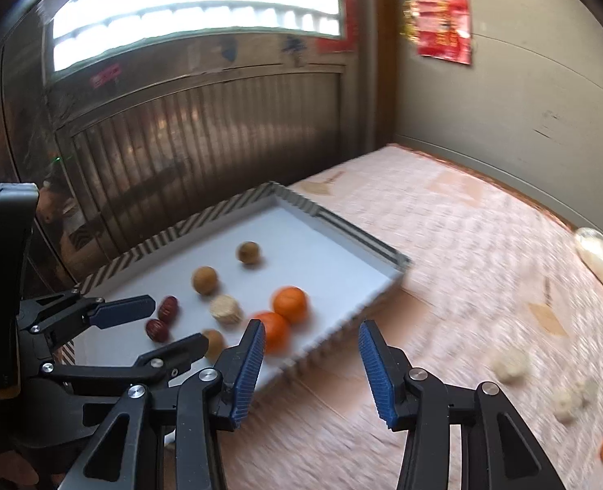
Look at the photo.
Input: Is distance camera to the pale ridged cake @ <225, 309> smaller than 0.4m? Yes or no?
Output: yes
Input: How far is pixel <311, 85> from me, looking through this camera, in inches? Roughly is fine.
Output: 19in
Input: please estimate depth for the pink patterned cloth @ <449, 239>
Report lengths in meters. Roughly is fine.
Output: 0.29m
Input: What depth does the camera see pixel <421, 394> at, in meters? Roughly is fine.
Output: 0.06m
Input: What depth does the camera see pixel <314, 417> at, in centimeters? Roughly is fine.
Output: 14cm
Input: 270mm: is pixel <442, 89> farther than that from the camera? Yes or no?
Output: yes
